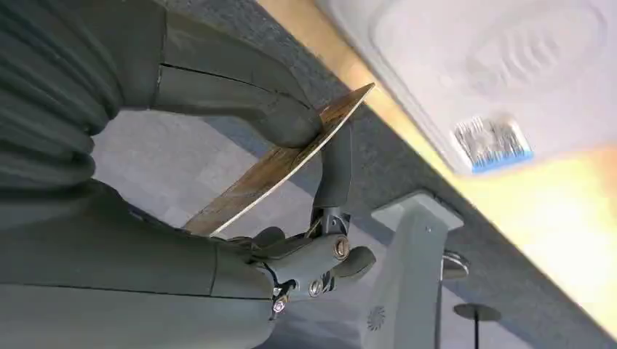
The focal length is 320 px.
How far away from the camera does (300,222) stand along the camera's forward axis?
1734mm

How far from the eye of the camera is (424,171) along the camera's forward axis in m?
1.176

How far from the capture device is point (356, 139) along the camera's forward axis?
111.9cm

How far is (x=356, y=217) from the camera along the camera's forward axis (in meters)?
1.557
